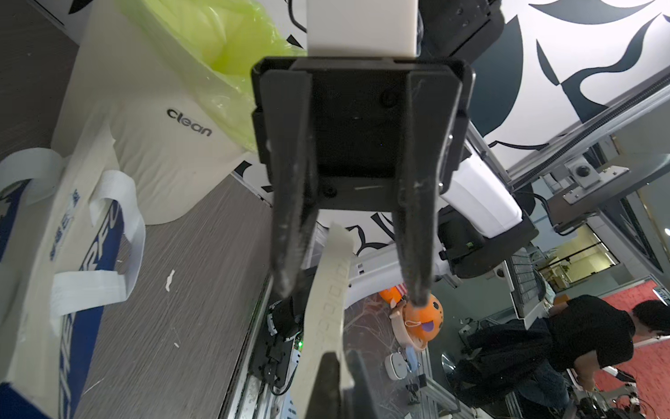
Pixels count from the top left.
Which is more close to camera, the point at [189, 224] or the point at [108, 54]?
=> The point at [108, 54]
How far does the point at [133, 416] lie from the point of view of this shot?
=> 36.0 centimetres
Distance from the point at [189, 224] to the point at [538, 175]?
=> 71.9 centimetres
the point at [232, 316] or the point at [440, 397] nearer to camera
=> The point at [232, 316]
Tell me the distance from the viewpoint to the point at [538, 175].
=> 65.2 centimetres
